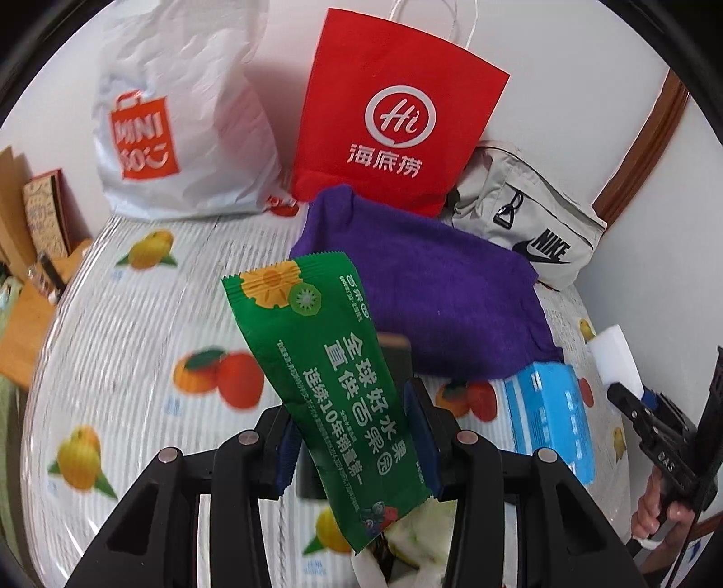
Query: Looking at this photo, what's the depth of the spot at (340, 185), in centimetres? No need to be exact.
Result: 32 centimetres.
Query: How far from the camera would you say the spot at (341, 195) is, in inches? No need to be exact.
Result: 13 inches.
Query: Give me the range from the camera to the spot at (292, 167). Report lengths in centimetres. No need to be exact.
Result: 34 centimetres.
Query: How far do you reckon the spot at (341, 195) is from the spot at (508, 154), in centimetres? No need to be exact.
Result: 25 centimetres.
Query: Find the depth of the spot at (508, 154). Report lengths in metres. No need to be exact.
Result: 0.31 metres.
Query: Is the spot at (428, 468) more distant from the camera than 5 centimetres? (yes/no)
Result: Yes.
